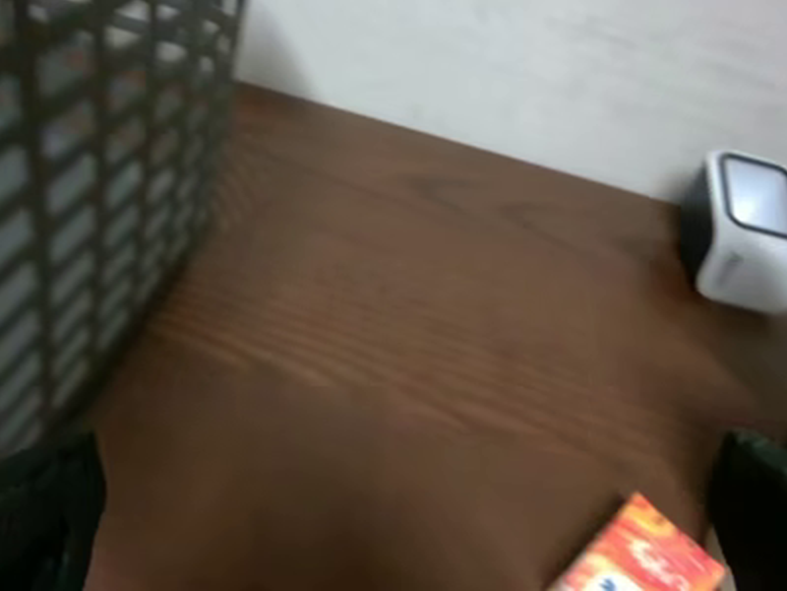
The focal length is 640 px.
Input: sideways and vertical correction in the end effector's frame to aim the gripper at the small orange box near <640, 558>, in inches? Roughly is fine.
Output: 5 inches right and 8 inches down.
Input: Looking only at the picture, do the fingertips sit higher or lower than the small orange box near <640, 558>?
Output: Higher.
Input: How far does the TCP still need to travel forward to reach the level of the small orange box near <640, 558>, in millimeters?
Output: 138 millimeters.
